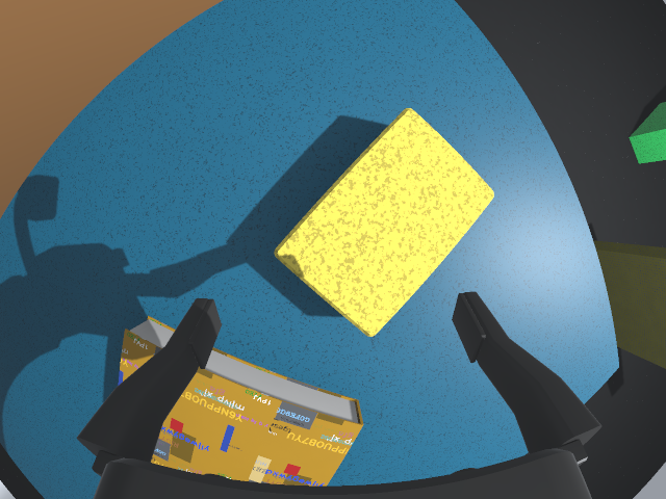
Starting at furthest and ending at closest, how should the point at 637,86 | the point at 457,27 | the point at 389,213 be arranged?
the point at 637,86 → the point at 457,27 → the point at 389,213

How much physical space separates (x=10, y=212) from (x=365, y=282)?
343 millimetres

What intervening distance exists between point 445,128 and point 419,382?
18.3 centimetres

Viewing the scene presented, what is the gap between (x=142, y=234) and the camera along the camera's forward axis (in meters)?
0.190

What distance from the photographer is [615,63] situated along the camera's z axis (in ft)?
3.450

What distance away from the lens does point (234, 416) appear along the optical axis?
0.170 meters

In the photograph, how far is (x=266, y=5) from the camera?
0.585 feet

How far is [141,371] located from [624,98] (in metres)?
2.261

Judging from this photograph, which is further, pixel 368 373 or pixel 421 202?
pixel 368 373

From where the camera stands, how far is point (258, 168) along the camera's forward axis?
19.0 cm

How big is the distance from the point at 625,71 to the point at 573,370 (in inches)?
87.12

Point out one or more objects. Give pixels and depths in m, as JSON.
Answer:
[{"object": "sponge", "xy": [386, 222], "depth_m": 0.158}, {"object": "book", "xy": [247, 419], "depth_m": 0.171}]

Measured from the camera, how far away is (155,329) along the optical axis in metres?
0.187

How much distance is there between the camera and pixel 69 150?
0.595 ft

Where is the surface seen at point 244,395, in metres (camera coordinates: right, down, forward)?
(-0.055, 0.090, 0.169)

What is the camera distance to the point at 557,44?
1.040 metres

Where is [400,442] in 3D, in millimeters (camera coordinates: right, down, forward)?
(54, 156, 210)
